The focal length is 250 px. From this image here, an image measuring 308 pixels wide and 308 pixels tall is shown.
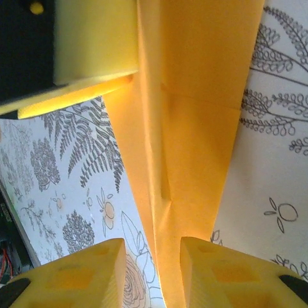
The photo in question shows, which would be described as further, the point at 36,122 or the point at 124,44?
the point at 36,122

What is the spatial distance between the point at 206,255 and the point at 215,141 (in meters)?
0.041

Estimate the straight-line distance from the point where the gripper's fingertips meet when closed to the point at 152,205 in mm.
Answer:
24

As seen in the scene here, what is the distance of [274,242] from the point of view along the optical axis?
0.272ft

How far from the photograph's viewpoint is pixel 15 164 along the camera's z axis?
0.313 meters

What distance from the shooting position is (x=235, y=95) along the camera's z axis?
0.287 ft

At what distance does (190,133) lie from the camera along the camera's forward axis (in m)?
0.101

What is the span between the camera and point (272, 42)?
0.077m

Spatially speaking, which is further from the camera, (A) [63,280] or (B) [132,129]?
(B) [132,129]

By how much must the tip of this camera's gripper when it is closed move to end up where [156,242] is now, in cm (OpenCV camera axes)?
(0.1, 0.6, 2.3)

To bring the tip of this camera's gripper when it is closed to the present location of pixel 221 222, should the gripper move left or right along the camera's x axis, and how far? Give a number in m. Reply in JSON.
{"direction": "right", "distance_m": 0.026}

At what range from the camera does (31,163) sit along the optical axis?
264mm

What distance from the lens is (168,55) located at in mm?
100

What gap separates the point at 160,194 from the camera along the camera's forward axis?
112 millimetres

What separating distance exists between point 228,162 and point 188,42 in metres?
0.048

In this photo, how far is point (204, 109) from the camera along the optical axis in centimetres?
9.6

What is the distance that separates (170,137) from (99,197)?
8.1cm

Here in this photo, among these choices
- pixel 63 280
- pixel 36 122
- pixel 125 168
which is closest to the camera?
pixel 63 280

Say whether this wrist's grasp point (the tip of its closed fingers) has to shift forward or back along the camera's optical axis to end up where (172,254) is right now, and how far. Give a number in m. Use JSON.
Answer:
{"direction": "forward", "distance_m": 0.022}

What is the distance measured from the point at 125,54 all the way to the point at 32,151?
0.225 metres

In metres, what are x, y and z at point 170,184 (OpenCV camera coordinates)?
(0.007, 0.014, 0.112)

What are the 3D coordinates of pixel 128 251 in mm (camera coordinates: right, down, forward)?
(-15, 57, 146)

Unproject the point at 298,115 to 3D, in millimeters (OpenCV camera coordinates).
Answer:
(43, -11, 74)

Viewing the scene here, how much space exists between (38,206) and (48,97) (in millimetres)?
232

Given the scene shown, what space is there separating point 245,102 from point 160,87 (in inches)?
1.42

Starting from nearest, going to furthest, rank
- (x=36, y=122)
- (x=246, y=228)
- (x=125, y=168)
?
(x=246, y=228) < (x=125, y=168) < (x=36, y=122)
